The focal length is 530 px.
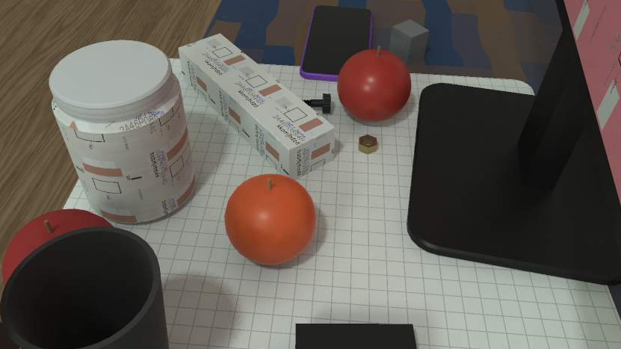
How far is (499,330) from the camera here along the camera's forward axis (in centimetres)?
36.4

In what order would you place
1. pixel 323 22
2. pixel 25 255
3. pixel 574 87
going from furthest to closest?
pixel 323 22
pixel 574 87
pixel 25 255

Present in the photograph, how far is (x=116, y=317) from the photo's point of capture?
32.0 centimetres

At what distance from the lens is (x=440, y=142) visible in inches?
19.11

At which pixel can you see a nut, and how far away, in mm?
(369, 141), 493 mm

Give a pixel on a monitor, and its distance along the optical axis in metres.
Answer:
(515, 175), 0.458 metres

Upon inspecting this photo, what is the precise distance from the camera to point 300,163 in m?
0.451

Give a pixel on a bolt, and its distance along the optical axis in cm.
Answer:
[321, 103], 51.8 cm

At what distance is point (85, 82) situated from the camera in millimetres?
355

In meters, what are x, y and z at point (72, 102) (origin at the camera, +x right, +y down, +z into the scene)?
(-0.153, -0.046, 0.341)

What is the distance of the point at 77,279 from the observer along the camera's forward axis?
0.289 m

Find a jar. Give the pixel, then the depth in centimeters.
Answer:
(125,128), 35.1 centimeters

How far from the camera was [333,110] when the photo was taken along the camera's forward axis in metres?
0.530

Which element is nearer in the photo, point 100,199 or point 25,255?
point 25,255

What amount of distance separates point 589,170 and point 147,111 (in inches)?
14.51

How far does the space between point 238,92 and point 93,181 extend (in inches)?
6.11

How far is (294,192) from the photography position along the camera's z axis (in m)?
0.370

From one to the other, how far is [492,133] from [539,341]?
0.204m

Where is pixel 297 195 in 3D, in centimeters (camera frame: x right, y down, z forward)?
(-0.9, 1.4, 37.0)

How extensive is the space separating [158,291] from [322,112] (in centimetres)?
30.7

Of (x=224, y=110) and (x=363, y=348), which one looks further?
(x=224, y=110)
